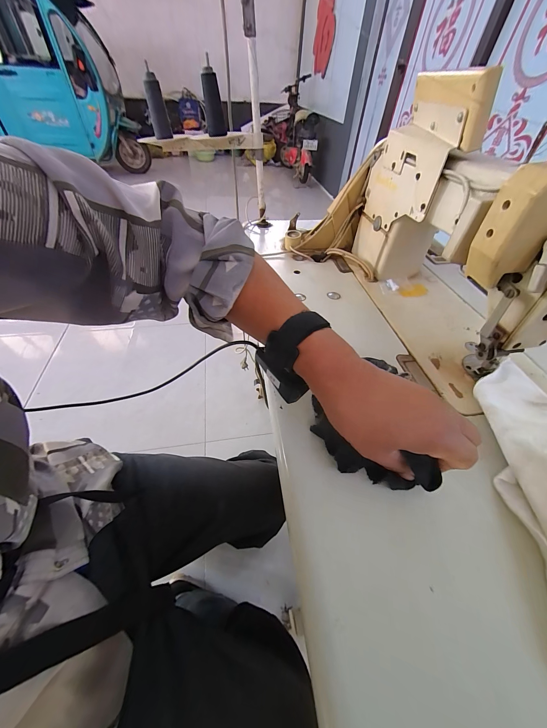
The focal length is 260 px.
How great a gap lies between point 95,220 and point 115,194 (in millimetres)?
36

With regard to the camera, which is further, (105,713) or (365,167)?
(365,167)

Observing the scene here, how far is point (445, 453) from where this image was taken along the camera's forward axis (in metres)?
0.210

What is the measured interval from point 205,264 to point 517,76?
238.2 centimetres

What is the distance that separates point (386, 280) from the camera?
54.0 cm

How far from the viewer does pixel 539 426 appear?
0.277 m

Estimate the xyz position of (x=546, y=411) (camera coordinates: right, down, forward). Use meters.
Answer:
(0.309, 0.053, 0.293)

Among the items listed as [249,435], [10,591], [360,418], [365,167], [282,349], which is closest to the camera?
[360,418]

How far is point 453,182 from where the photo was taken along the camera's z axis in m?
0.347

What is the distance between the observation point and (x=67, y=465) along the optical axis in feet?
1.464

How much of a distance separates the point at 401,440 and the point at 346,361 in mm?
77

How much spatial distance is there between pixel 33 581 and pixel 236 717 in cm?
29.9

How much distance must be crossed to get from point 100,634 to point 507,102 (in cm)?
278.0

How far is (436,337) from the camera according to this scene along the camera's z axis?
42.5 centimetres

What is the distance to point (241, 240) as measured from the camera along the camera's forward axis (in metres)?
0.244

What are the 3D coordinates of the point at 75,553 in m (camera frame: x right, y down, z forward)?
(-0.254, 0.244, 0.332)

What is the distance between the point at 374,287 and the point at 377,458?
40.7 cm

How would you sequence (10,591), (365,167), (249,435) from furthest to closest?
(249,435)
(365,167)
(10,591)

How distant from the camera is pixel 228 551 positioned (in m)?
0.877

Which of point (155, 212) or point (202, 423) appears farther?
point (202, 423)

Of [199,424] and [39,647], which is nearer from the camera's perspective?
[39,647]

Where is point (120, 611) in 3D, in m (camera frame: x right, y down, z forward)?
(-0.200, 0.324, 0.339)

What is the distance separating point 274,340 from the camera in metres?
0.243
